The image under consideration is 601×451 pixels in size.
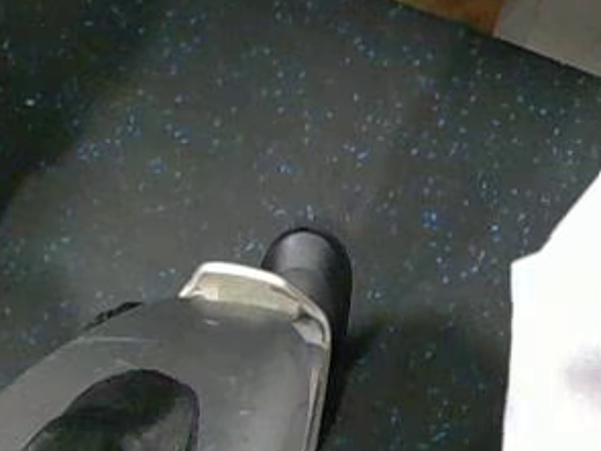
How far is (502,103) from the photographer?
1.899 ft

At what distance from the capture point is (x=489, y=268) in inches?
23.24

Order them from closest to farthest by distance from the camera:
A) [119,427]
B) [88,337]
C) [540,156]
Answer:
1. [119,427]
2. [88,337]
3. [540,156]

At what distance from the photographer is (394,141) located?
0.589 m

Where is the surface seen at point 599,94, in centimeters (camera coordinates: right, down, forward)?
(20.9, -9.1, 57.0)

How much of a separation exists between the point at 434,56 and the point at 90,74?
24.5cm

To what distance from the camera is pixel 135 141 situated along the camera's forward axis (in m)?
0.603

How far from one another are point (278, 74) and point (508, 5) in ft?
0.628

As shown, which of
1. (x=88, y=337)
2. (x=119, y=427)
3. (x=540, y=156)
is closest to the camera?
(x=119, y=427)

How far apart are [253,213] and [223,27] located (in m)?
0.133

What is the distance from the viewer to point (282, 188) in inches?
23.58

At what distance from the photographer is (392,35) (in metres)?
0.582

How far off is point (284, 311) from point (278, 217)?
0.284 meters

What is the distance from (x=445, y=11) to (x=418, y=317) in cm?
22.9

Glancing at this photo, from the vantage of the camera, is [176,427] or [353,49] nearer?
[176,427]

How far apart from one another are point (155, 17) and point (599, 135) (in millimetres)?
324

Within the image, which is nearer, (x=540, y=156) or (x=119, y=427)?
(x=119, y=427)

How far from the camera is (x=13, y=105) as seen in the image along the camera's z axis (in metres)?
0.607

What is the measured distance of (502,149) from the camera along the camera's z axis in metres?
0.582

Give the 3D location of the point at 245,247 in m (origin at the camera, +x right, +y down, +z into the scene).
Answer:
(-0.040, 0.017, 0.604)

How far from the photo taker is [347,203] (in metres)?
0.596

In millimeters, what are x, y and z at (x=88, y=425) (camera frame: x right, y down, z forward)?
(-20, 19, 80)

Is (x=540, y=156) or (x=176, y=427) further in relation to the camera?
(x=540, y=156)
